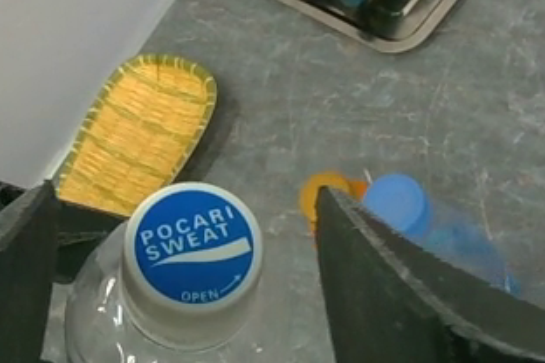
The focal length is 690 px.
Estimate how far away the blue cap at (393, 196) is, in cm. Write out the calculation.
Real size: about 3.4 cm
Opposite edges: (374, 182), (430, 224)
Apparent size = sqrt((430 - 374)^2 + (224 - 182)^2) = 70 px
Depth = focal length * real size / apparent size = 690 * 3.4 / 70 = 33.5 cm
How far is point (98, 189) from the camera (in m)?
0.741
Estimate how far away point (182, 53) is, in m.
0.803
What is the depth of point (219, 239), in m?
0.142
